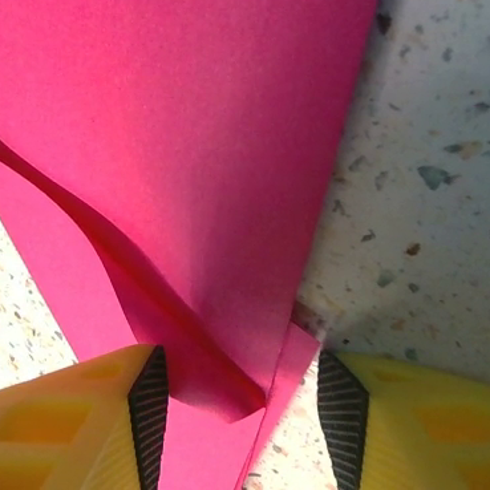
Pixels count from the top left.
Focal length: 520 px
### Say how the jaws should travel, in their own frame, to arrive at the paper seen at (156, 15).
1.4 centimetres left / 5.9 centimetres up / 1.4 centimetres forward.

